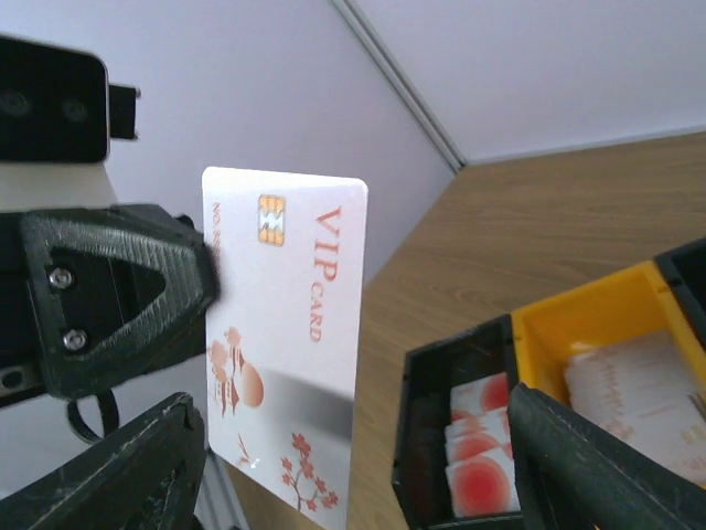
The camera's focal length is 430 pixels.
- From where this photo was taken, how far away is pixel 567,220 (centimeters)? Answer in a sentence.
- Pixel 567,220 has a depth from the camera of 56 cm.
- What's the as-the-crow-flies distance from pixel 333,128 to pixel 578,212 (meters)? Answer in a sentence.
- A string stretched from pixel 333,128 to pixel 578,212 would measure 0.44 m.
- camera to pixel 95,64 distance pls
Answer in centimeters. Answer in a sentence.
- Relative to the camera, pixel 95,64 sits at a depth of 17 cm.
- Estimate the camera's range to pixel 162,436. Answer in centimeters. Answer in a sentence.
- Looking through the camera, pixel 162,436 is about 8 cm away.
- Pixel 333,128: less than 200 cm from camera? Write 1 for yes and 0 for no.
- 1
